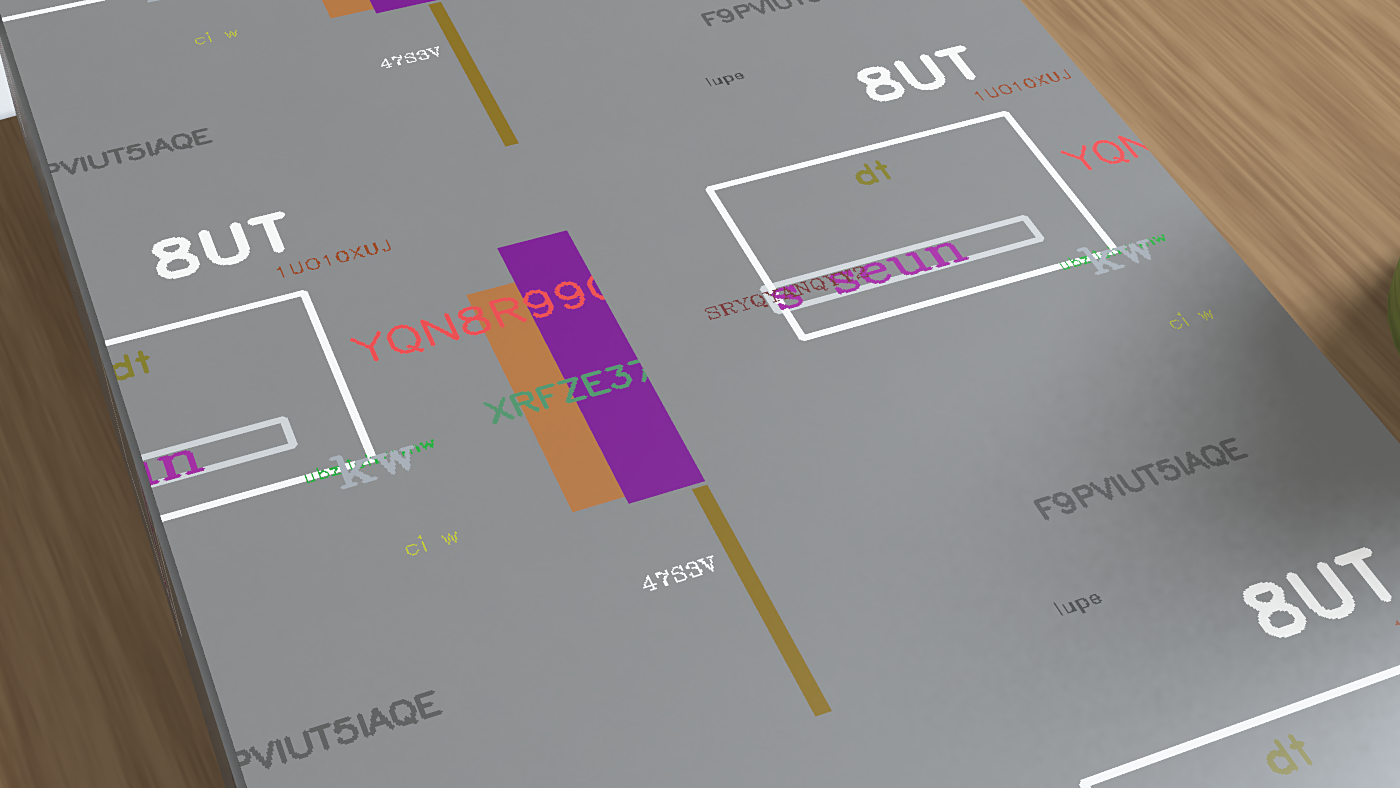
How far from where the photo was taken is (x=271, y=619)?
0.815ft

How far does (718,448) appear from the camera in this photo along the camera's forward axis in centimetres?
26.9

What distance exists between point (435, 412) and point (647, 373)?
2.8cm

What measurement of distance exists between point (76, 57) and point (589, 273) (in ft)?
0.296

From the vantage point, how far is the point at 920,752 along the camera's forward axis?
0.782 ft

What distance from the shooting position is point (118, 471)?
12.13 inches

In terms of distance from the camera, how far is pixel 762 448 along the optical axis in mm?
269

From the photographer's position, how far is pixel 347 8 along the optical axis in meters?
0.330

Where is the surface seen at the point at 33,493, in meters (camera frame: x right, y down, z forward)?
(-0.095, 0.014, 0.305)

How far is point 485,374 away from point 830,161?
64 mm

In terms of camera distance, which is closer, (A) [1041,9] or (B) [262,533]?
(B) [262,533]

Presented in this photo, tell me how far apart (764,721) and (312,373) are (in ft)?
0.256

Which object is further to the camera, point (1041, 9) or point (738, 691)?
point (1041, 9)

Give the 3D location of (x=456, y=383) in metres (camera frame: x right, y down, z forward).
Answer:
(-0.031, -0.001, 0.275)

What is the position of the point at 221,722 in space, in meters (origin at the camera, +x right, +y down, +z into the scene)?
(-0.054, 0.037, 0.240)

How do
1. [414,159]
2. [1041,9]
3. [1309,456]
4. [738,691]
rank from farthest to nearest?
[1041,9]
[414,159]
[1309,456]
[738,691]

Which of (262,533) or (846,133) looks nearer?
(262,533)

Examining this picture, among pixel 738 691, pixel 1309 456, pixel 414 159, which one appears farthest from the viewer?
pixel 414 159

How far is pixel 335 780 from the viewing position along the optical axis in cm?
23.4

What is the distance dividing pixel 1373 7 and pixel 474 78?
0.579 feet

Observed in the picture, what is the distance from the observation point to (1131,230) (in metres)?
0.299

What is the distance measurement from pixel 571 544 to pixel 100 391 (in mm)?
98

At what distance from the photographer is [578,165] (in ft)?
1.003
